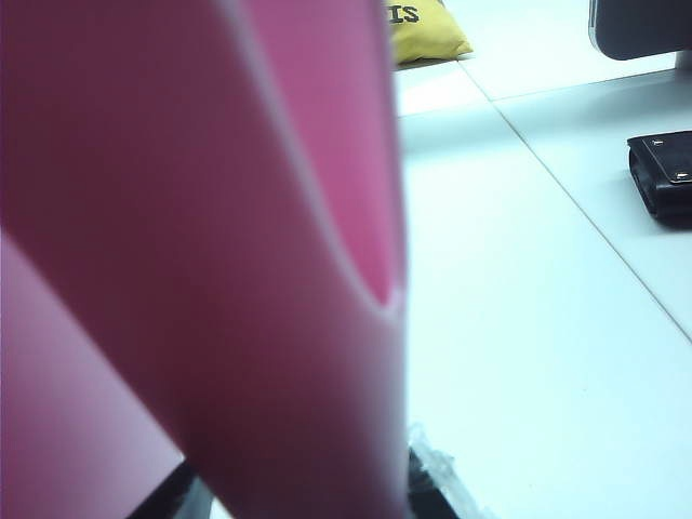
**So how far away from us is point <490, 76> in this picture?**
Point <490, 76> sits about 23.4 inches away.

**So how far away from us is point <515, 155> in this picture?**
Point <515, 155> sits about 16.0 inches away.

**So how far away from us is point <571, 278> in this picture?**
Point <571, 278> sits about 10.5 inches away.

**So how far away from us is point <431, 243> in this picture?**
Point <431, 243> sits about 12.5 inches away.

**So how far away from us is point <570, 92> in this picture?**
Point <570, 92> sits about 19.8 inches away.

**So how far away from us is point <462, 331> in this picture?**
Point <462, 331> sits about 9.7 inches away.

